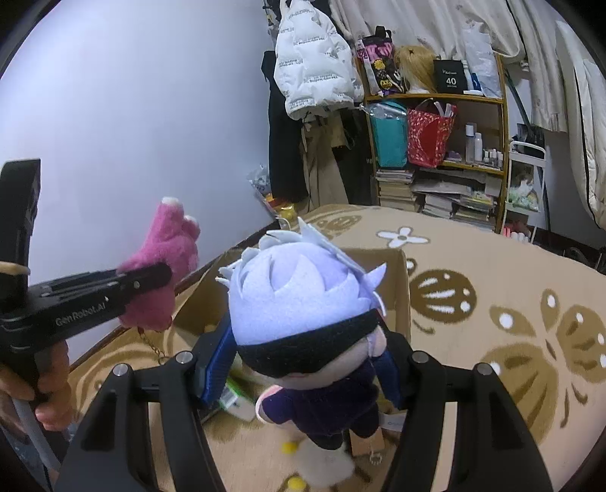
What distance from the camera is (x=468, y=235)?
0.417 metres

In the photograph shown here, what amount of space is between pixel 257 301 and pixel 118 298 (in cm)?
9.2

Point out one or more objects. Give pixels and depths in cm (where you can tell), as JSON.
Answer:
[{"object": "beige patterned carpet", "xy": [492, 295], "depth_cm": 27.4}, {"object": "white fluffy toy", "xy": [322, 466]}, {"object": "box", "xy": [402, 287]}, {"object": "black blindfold", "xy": [303, 351], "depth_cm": 7.5}]

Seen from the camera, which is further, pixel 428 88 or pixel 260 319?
pixel 428 88

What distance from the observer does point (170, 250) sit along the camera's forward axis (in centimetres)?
17.7

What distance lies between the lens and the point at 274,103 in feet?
3.247

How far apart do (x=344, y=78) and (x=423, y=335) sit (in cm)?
93.1

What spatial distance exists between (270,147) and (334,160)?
0.339 m

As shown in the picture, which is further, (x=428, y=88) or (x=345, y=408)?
(x=428, y=88)

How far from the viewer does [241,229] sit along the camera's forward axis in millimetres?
1348

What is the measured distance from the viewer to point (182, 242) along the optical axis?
190 millimetres

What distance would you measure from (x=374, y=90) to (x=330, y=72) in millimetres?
292

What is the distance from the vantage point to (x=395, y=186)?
1083 millimetres

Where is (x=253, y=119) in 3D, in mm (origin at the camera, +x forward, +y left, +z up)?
(1163, 276, 757)

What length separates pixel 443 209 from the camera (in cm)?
100.5

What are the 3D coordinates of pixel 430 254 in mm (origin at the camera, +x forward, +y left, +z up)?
(390, -240, -5)

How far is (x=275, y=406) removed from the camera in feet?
0.295

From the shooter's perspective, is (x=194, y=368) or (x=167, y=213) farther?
(x=167, y=213)
